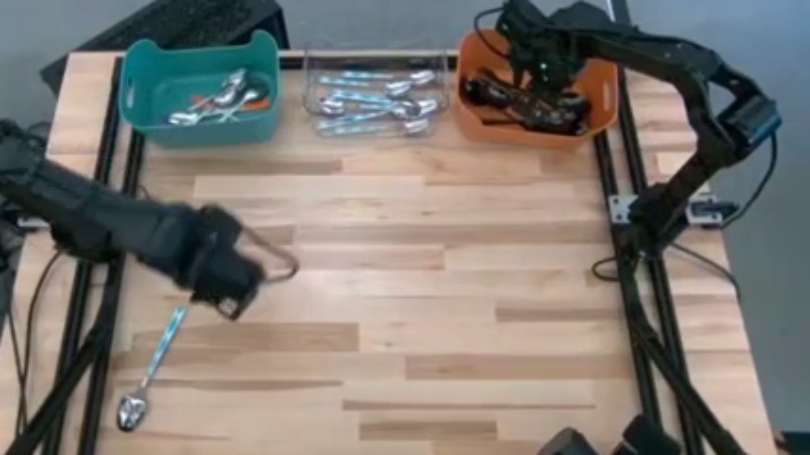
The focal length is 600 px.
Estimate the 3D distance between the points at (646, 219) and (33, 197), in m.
0.870
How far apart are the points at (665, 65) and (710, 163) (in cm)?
14.4
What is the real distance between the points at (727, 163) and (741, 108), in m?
0.067
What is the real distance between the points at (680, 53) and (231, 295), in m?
0.607
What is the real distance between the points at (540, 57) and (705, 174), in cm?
27.5
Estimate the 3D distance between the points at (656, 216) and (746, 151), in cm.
23.4
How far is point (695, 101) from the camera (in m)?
0.703
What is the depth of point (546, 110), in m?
0.989
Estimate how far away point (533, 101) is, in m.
0.995
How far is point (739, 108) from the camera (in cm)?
69.6
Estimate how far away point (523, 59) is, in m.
0.987
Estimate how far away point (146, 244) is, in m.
0.638
